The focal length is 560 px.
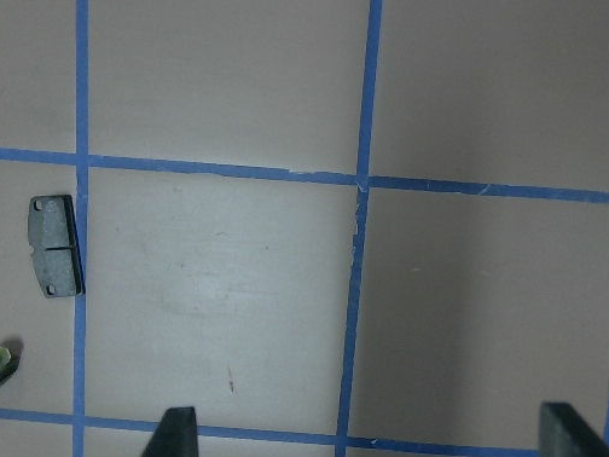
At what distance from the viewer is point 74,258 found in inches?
19.29

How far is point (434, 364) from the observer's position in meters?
0.499

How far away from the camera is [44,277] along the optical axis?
0.493 metres

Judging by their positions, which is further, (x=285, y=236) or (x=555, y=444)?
(x=285, y=236)

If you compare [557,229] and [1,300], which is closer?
[557,229]

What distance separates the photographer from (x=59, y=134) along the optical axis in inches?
18.93

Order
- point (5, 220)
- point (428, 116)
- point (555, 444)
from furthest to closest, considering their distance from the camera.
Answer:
point (5, 220), point (428, 116), point (555, 444)

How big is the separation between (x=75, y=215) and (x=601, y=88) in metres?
0.458

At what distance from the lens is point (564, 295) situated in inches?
19.01

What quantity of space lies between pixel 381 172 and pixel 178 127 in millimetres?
176

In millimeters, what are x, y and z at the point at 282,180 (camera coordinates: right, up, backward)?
(-19, 41, -478)

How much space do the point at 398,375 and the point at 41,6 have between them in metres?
0.438

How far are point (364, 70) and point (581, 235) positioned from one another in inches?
9.19

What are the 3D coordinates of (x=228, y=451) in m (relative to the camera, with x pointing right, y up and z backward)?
(-0.069, -0.205, -0.524)

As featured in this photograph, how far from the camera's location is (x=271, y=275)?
49.3cm

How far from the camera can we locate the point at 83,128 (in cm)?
47.9

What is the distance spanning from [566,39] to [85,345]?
49.0 centimetres

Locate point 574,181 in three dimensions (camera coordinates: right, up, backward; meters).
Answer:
(0.229, 0.039, -0.465)

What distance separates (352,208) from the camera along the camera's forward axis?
47.9 centimetres

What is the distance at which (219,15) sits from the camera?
0.457 meters

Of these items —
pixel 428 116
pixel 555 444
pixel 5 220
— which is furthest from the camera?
pixel 5 220

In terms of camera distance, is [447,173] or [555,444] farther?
[447,173]

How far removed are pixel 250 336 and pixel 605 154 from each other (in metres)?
0.343
